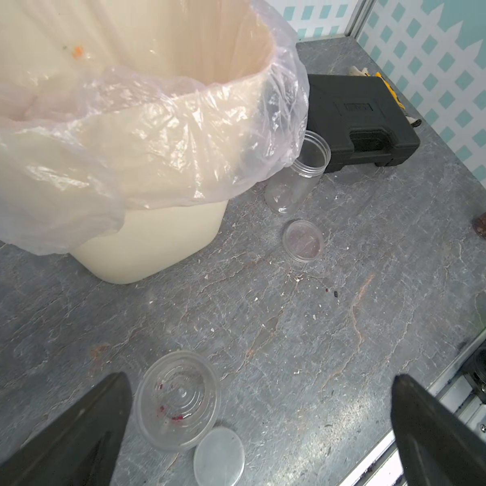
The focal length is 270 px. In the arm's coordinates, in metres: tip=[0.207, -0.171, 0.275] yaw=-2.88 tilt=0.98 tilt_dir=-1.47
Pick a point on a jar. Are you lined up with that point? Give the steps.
Jar: pixel (291, 184)
Where the gripper would land if lowered vertically: (207, 391)
Error right in the picture ≈ 0.092 m
Error up in the picture ≈ 0.242 m
Picture right, in the arm's axes = (cos(yaw), sin(yaw)) = (cos(-2.88), sin(-2.88)) = (-0.966, -0.259)
Picture up, in the arm's axes = (-sin(yaw), cos(yaw)) = (0.259, -0.966)
Move = error right × picture right + error up × picture up = 0.092 × (-0.966, -0.259) + 0.242 × (0.259, -0.966) = (-0.026, -0.258) m
Goal = tip + move = (0.207, -0.171) + (-0.026, -0.258) = (0.181, -0.429) m
Length of the move = √((-0.026)² + (-0.258)²) = 0.259 m
Lined up (within 0.02 m)? 0.259 ≥ 0.02, so no
